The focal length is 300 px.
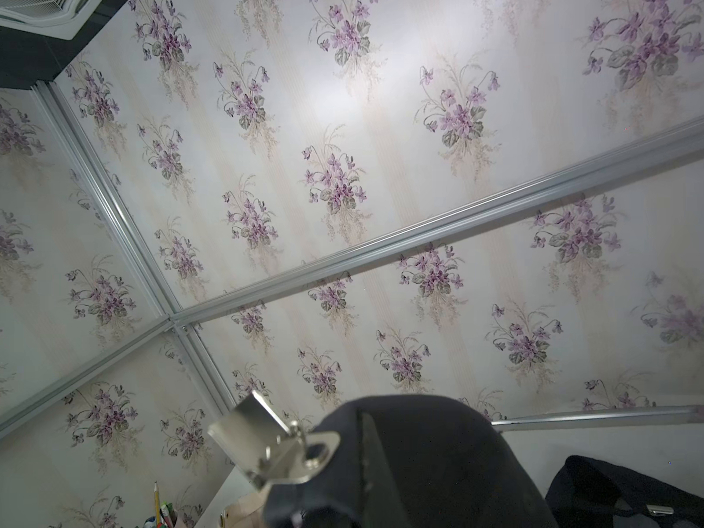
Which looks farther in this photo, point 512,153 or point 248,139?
point 248,139

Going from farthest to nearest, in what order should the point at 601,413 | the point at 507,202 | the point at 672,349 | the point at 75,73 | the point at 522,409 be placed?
1. the point at 75,73
2. the point at 522,409
3. the point at 601,413
4. the point at 672,349
5. the point at 507,202

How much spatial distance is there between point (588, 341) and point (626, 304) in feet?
0.264

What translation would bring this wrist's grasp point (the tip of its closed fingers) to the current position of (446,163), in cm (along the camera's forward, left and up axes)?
(38.9, -15.4, 20.4)

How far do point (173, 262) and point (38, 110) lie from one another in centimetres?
39.1

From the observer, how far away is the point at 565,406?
0.552m

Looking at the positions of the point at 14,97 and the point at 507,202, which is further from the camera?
the point at 14,97

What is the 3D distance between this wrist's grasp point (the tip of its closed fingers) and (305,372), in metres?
0.676

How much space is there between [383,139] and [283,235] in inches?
10.69

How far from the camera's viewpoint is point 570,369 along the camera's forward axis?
0.532 metres

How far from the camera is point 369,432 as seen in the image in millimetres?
84

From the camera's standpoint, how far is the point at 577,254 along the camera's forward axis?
1.540ft

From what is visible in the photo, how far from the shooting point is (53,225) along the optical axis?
0.608 meters

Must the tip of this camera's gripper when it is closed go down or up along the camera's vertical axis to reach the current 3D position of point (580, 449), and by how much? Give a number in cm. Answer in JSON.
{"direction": "down", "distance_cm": 22.4}

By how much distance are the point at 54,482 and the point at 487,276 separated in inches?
33.58

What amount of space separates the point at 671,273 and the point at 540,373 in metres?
0.242

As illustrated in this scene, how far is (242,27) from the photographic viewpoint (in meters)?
0.506

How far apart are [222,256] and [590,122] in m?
0.708

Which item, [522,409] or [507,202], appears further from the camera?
[522,409]

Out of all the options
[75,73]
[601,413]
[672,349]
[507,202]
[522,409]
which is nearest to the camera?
[507,202]

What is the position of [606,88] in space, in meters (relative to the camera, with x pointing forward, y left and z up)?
(0.390, -0.336, 0.216)

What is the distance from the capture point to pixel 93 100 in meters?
0.631

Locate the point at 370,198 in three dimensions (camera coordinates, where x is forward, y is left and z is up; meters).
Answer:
(0.543, -0.035, 0.113)

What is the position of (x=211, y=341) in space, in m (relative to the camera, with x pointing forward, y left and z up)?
(0.795, 0.377, -0.194)

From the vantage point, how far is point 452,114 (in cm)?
45.9

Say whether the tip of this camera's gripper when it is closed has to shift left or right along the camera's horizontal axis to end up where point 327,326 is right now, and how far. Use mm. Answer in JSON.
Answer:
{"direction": "left", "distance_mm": 55}

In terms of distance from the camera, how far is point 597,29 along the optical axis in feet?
1.227
